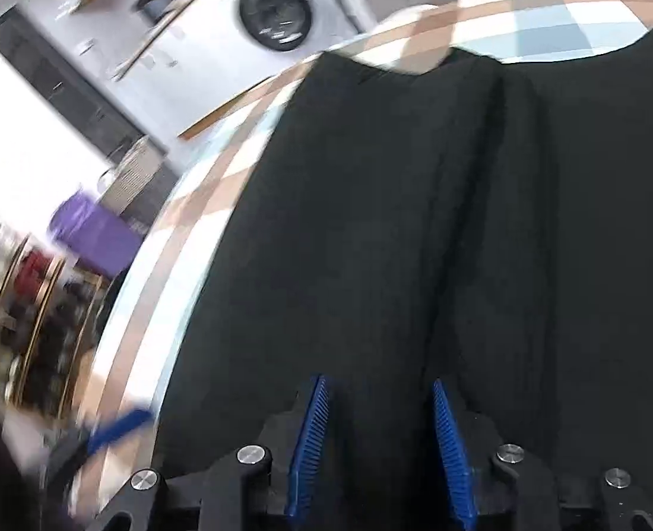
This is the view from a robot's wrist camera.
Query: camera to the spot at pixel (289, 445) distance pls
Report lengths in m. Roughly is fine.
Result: 0.08 m
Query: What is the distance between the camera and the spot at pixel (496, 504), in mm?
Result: 56 mm
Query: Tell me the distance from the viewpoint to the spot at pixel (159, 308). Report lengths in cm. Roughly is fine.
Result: 37 cm
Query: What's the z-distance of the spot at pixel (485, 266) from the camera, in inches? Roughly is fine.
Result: 6 in
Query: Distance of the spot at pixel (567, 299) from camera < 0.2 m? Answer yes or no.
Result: Yes
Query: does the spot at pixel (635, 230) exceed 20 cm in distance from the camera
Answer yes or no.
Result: No
